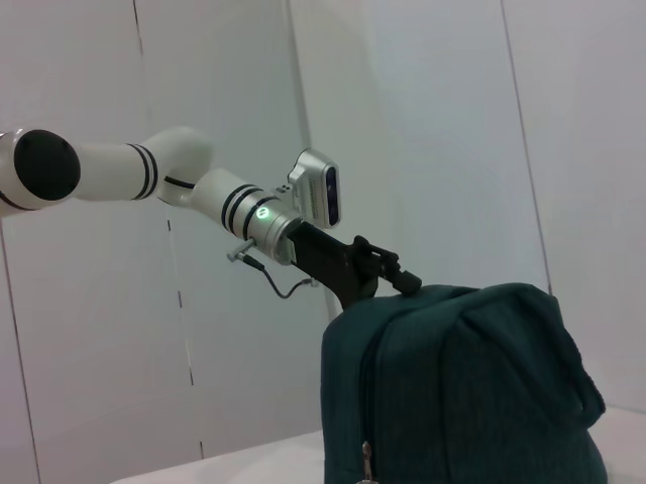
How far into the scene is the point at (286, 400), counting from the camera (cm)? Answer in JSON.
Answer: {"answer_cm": 139.4}
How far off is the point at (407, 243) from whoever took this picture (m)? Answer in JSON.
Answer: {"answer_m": 1.024}
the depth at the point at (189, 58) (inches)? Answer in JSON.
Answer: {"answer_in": 52.3}
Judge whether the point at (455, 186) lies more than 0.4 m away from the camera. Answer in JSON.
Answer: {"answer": true}
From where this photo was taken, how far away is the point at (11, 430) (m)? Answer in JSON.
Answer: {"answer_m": 1.282}
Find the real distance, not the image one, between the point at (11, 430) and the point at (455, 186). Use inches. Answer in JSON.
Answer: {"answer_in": 41.2}
